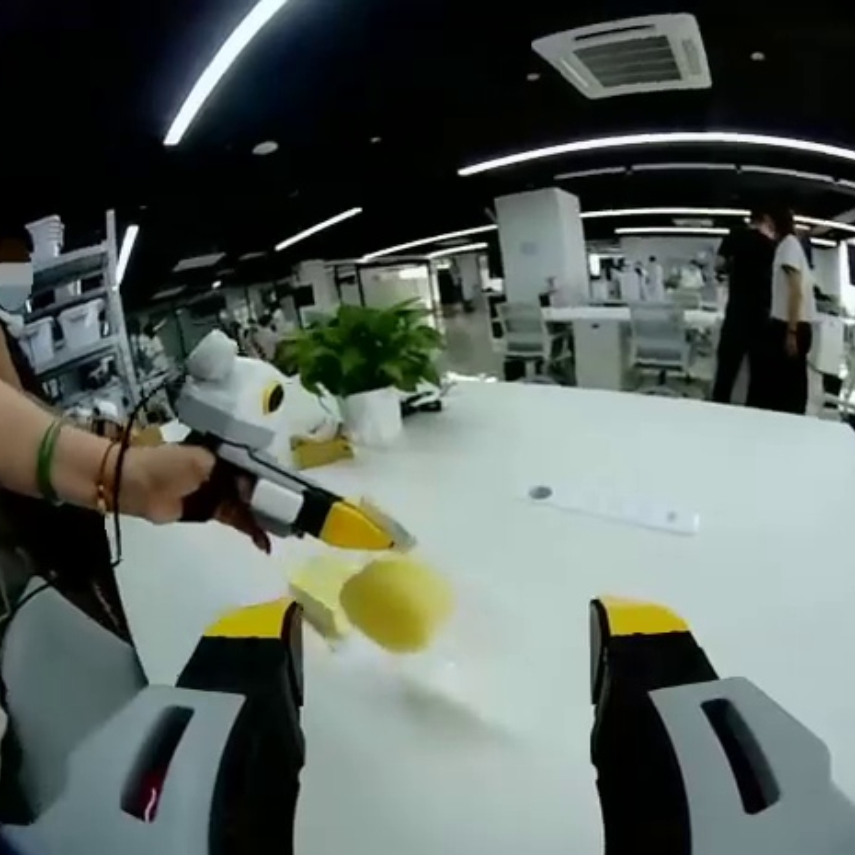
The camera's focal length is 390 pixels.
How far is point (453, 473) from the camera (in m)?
0.716
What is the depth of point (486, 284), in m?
5.617
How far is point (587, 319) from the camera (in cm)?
301.0
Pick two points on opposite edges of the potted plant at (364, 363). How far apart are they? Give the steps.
Real span ≈ 27.6 cm
Edges: (335, 394), (419, 307)
Span in pixels = √((419 − 335)² + (394 − 307)²) = 121 px
